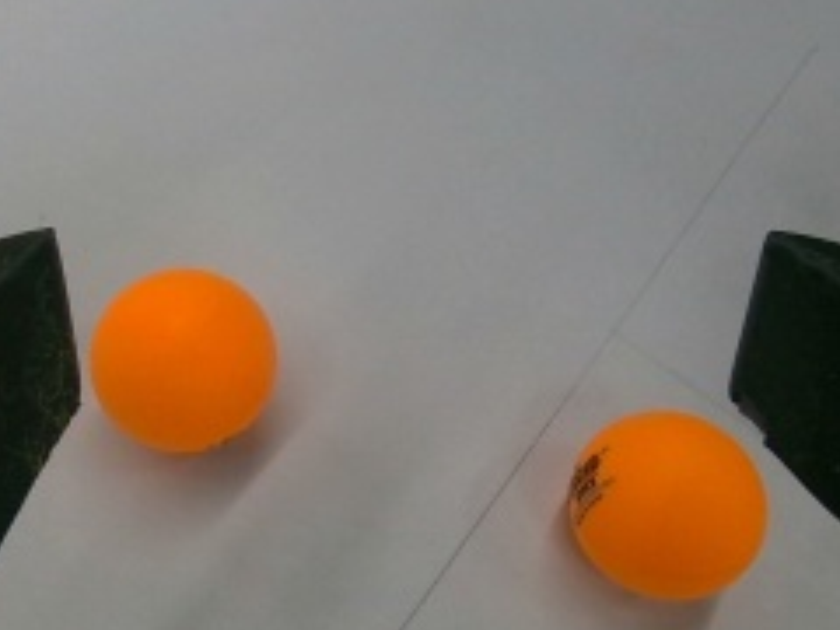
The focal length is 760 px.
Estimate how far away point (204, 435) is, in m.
0.156
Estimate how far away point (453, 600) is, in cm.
16.8
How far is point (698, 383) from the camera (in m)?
0.210
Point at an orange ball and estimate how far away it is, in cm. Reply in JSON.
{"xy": [183, 334], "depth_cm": 15.0}
